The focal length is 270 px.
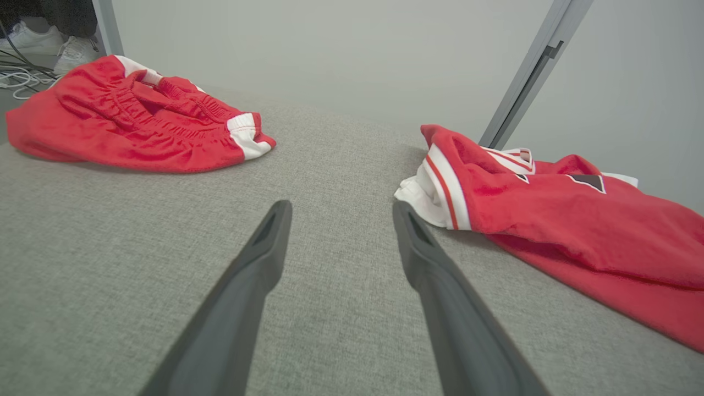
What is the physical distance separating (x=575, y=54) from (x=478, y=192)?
54.9 cm

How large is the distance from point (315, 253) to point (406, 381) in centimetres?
8.9

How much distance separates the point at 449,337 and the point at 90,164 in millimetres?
288

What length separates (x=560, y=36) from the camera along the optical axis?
513mm

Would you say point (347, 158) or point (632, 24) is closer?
point (347, 158)

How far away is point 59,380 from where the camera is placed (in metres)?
0.11

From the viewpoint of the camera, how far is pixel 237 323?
0.202ft

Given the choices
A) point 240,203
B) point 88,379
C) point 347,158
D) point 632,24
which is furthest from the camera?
point 632,24

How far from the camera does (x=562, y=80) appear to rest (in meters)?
0.56

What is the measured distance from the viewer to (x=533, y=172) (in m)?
0.29

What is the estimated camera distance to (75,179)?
0.20 meters

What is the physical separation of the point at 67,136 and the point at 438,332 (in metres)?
0.30

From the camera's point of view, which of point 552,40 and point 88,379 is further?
point 552,40

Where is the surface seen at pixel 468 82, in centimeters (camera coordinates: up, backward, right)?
(24.6, -59.4, 26.8)

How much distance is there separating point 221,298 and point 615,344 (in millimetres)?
240

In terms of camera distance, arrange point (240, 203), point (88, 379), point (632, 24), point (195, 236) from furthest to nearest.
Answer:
point (632, 24), point (240, 203), point (195, 236), point (88, 379)

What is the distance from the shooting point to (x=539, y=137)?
63.9 cm

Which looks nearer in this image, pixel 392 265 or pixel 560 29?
pixel 392 265

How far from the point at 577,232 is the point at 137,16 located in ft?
3.23

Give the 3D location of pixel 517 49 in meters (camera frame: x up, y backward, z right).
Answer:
(0.296, -0.537, 0.347)

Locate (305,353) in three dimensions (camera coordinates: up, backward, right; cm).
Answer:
(-8.3, -13.7, -2.3)

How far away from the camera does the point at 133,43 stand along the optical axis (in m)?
0.70

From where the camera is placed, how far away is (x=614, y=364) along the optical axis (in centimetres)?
15.5
